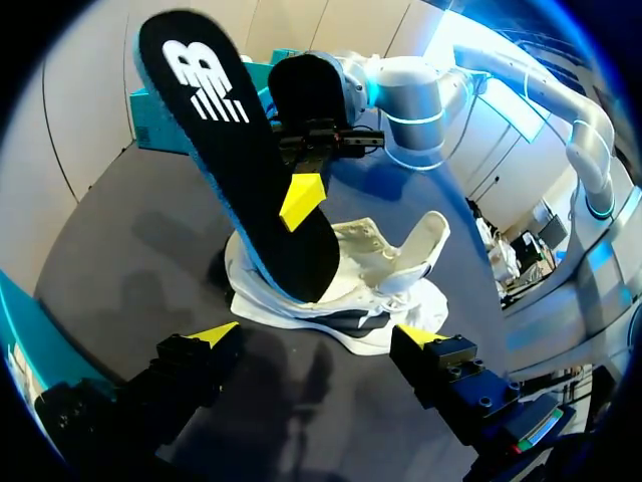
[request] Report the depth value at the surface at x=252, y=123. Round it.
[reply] 9 centimeters
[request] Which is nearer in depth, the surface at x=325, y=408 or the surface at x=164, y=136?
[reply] the surface at x=325, y=408
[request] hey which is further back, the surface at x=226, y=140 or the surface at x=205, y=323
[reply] the surface at x=205, y=323
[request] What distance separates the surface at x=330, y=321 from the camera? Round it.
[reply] 20 centimeters
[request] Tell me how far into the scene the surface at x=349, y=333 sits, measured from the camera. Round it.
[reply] 21 centimeters
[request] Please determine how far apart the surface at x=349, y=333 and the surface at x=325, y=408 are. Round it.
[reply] 10 centimeters
